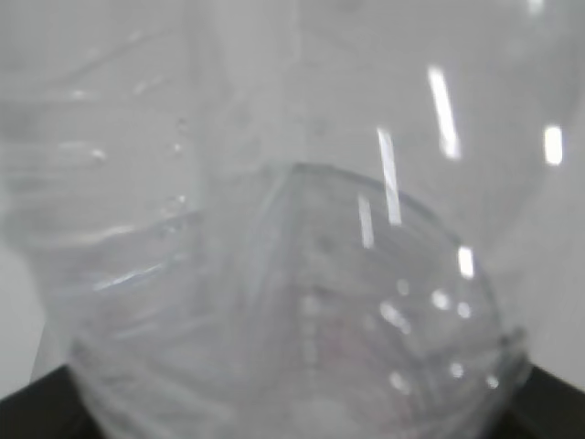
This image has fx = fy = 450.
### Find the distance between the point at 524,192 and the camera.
It's roughly 0.416m from the lens.

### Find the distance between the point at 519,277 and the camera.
It's roughly 0.390m from the lens.

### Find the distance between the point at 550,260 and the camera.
It's roughly 0.389m from the lens.

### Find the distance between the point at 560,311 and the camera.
It's roughly 0.370m from the lens.

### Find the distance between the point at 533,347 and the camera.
It's roughly 0.362m from the lens.

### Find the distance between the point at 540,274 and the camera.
It's roughly 0.387m from the lens.

